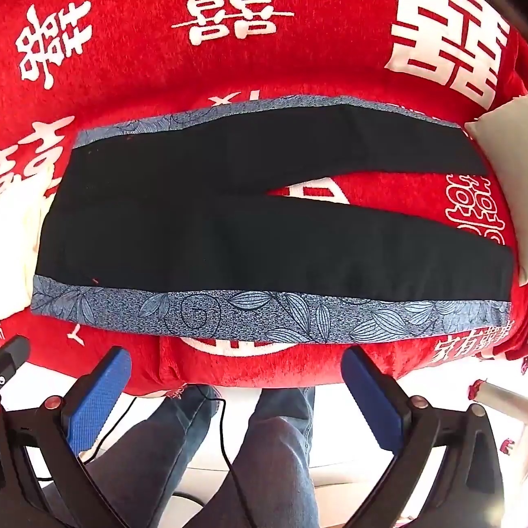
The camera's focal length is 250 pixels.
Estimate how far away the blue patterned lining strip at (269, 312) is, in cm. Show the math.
True span: about 5.9 cm
Endpoints: (268, 342), (271, 292)
Span in the image = sqrt((271 - 268)^2 + (342 - 292)^2) = 50 px
Distance from the camera = focal length * true span / span in the image = 250 * 5.9 / 50 = 29.5 cm
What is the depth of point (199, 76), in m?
0.324
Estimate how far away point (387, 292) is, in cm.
26.4
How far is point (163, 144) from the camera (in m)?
0.337
